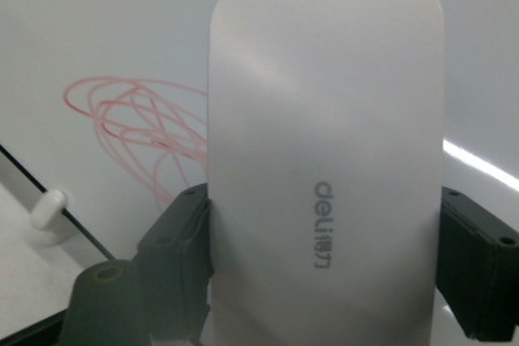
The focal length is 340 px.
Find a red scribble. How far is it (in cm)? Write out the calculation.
Location: (147, 127)
Endpoints: (112, 155), (184, 85)
Apparent size = √((184 − 112)² + (155 − 85)²) = 100 px
Physical size ≈ 5.2 cm
Depth = focal length × physical size ÷ apparent size = 340 × 5.2 ÷ 100 = 17.7 cm
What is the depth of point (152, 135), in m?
0.167
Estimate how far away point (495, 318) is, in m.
0.069
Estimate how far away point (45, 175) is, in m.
0.181
